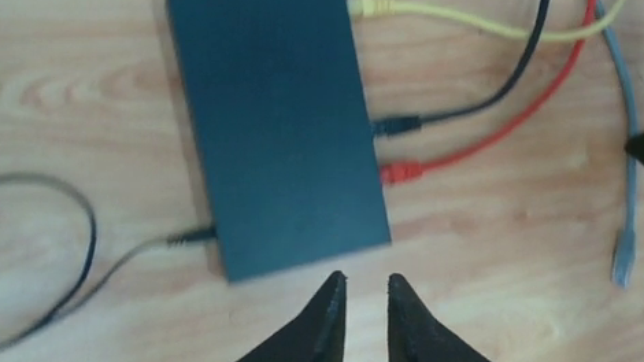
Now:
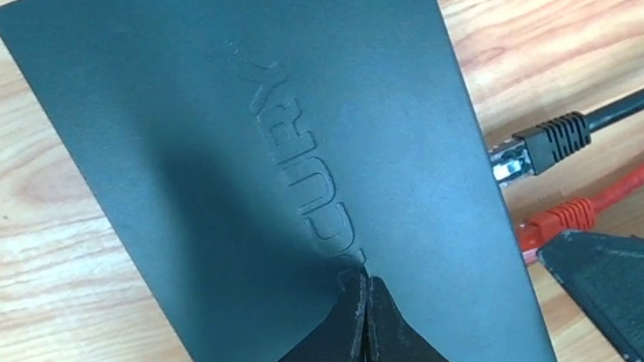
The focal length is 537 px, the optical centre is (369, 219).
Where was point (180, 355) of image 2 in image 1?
[187, 190]
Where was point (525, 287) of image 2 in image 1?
[378, 186]
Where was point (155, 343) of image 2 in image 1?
[176, 179]
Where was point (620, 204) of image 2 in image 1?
[438, 178]
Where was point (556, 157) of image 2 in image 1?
[404, 129]
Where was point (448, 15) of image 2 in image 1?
[360, 58]
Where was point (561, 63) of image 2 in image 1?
[413, 96]
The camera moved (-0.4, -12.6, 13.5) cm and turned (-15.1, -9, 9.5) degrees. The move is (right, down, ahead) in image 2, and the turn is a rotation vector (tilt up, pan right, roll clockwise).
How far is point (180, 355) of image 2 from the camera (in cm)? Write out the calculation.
Same point in image 1: (187, 190)
Lens distortion: small
Corrected for the turn = (187, 190) rotated by (15.1, 9, -9.5) degrees = (257, 72)
Shift in y = 72 - 355 = -283 px
Pixels from centre = 72 - 219 = -147 px
Depth = (focal length · move down - pixels from centre · move ahead) / shift = (537 · (-12.6) - (-147) · 13.5) / (-283) = (-6766.2 - (-1984.5)) / (-283) = -4781.7 / (-283) = 16.9 cm
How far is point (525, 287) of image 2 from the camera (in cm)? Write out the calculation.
Same point in image 1: (378, 186)
Lens distortion: small
Corrected for the turn = (378, 186) rotated by (15.1, 9, -9.5) degrees = (448, 28)
Shift in y = 28 - 287 = -259 px
Pixels from centre = 28 - 219 = -191 px
Depth = (focal length · move down - pixels from centre · move ahead) / shift = (537 · (-12.6) - (-191) · 13.5) / (-259) = (-6766.2 - (-2578.5)) / (-259) = -4187.7 / (-259) = 16.2 cm
